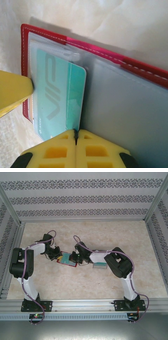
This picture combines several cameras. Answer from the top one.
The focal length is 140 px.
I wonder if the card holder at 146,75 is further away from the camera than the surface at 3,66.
No.
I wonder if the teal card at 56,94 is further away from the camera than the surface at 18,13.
No.
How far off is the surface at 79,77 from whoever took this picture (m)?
0.082 meters.
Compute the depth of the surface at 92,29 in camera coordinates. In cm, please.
8.0 centimeters.
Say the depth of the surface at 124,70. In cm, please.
7.0 centimeters.
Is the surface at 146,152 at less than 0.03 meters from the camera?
No.
